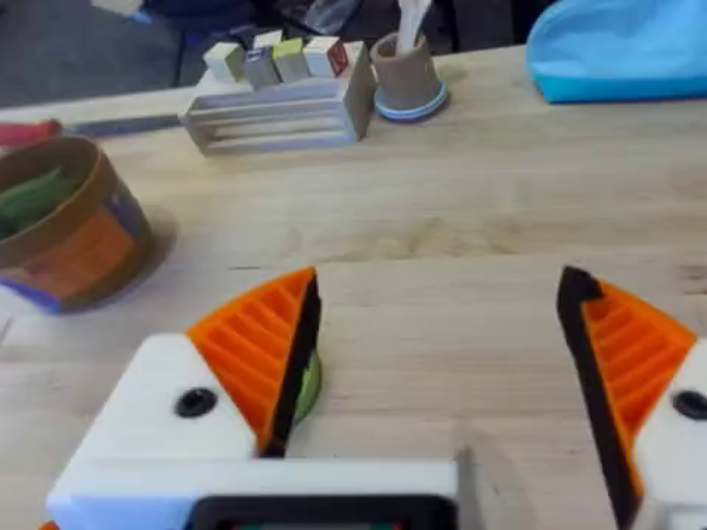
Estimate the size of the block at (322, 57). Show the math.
Real size ≈ 4.1 cm
Endpoints: (304, 57), (346, 57)
Apparent size = 346 - 304 = 42 px
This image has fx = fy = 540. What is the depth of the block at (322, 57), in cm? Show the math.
Distance from the camera = focal length × real size / apparent size = 540 × 4.1 / 42 = 52.7 cm
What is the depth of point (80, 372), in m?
0.431
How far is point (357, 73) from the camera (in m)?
0.561
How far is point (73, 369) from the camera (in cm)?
43.5
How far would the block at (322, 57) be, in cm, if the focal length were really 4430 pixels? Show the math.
Distance from the camera = focal length × real size / apparent size = 4430 × 4.1 / 42 = 432.5 cm
